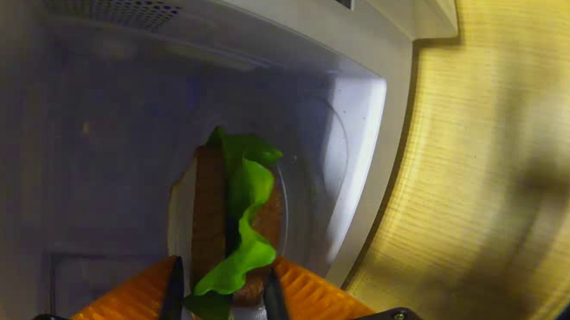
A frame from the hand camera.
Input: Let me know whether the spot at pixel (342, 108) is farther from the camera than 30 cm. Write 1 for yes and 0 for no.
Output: 0
